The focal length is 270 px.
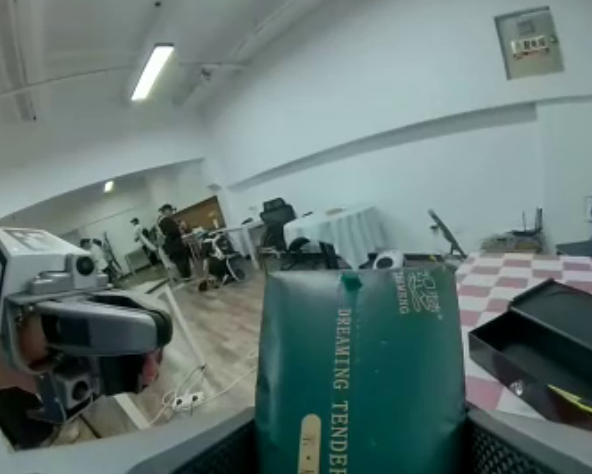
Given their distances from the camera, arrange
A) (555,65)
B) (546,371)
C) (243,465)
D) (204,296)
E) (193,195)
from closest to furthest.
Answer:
(243,465), (546,371), (555,65), (204,296), (193,195)

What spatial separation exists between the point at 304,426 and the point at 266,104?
13.451 ft

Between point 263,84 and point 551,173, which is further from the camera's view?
point 263,84

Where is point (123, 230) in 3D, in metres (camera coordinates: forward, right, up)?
(5.605, -3.696, 0.215)

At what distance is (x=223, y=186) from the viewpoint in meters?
5.190

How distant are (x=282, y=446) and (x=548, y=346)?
18.01 inches

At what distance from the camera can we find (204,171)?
5.475 m

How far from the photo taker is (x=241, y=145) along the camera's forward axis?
14.358 feet

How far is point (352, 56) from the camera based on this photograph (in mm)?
2575

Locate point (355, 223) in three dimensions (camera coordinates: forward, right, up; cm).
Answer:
(271.9, 60.2, 14.6)

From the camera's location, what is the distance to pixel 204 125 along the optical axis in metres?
5.005

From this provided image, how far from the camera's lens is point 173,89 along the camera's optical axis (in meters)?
4.257

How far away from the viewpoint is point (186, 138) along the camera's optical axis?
4.907m

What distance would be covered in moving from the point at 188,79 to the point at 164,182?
245.1 cm

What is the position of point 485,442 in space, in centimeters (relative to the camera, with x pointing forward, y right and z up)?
(5.8, 6.0, -6.9)

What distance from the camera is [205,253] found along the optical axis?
4.415m

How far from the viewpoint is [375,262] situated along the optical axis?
9.284ft

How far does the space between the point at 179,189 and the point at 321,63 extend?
4.231m

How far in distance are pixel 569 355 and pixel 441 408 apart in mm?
398

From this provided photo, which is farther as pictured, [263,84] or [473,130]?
[263,84]

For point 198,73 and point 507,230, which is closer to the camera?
point 507,230

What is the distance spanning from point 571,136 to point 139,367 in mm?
2684

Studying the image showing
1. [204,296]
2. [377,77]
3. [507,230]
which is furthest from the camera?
[204,296]
